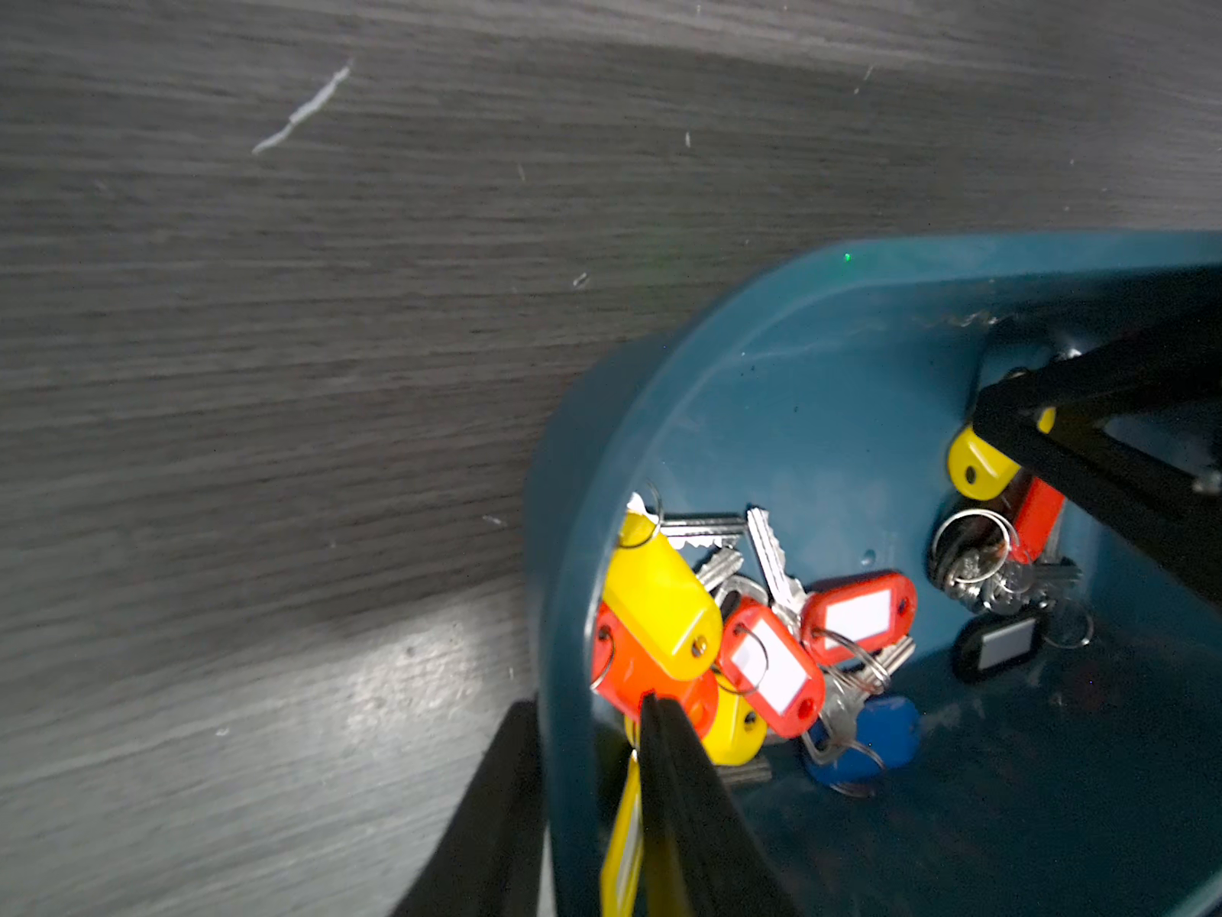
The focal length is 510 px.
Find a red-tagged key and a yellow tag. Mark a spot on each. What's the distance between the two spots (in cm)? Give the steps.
Red-tagged key: at (768, 666), depth ≈ 13.1 cm
Yellow tag: at (657, 597), depth ≈ 11.3 cm
Gap in the image plane ≈ 3.8 cm
Depth gap = 13.1 - 11.3 = 1.8 cm
Total distance = sqrt(gap in the image plane^2 + depth gap^2) = sqrt(3.8^2 + 1.8^2) = 4.2 cm
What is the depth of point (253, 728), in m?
0.108
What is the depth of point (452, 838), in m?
0.062
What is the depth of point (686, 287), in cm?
12.9
